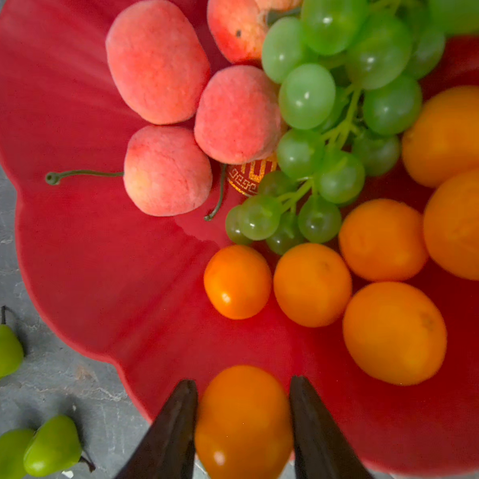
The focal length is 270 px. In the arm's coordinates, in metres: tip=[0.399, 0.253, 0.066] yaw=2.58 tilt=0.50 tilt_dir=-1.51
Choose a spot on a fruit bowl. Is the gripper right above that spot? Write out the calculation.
Fruit bowl: pixel (113, 265)
Spot straight below the gripper: (244, 392)
Gap right in the image ≈ -0.082 m
Gap up in the image ≈ 0.034 m
Image right, in the arm's axes = (cos(yaw), sin(yaw)) = (cos(2.58), sin(2.58)) = (-0.846, 0.533)
Image up, in the arm's axes = (-sin(yaw), cos(yaw)) = (-0.533, -0.846)
Move = gap right × image right + gap up × image up = -0.082 × (-0.846, 0.533) + 0.034 × (-0.533, -0.846) = (0.051, -0.072) m
Goal = tip + move = (0.399, 0.253) + (0.051, -0.072) = (0.450, 0.181) m
Length of the move = √(0.051² + (-0.072)²) = 0.088 m
Lined up (within 0.02 m)? 0.088 ≥ 0.02, so no
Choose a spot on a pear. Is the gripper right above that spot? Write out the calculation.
Pear: pixel (54, 450)
Spot straight below the gripper: (244, 392)
Gap right in the image ≈ -0.141 m
Gap up in the image ≈ -0.085 m
Image right, in the arm's axes = (cos(yaw), sin(yaw)) = (cos(2.58), sin(2.58)) = (-0.846, 0.533)
Image up, in the arm's axes = (-sin(yaw), cos(yaw)) = (-0.533, -0.846)
Move = gap right × image right + gap up × image up = -0.141 × (-0.846, 0.533) + (-0.085) × (-0.533, -0.846) = (0.165, -0.003) m
Goal = tip + move = (0.399, 0.253) + (0.165, -0.003) = (0.564, 0.250) m
Length of the move = √(0.165² + (-0.003)²) = 0.165 m
Lined up (within 0.02 m)? 0.165 ≥ 0.02, so no
